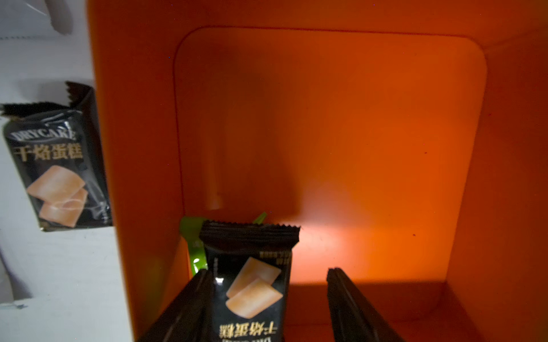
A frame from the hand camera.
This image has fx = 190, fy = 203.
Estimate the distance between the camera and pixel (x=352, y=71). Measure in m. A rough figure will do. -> Pixel (x=352, y=71) sits about 0.11 meters away.
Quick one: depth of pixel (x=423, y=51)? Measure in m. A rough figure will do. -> Somewhere near 0.11 meters.
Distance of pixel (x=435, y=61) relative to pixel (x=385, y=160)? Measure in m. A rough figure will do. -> Around 0.06 meters.
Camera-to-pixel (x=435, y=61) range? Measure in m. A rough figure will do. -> The depth is 0.11 meters.
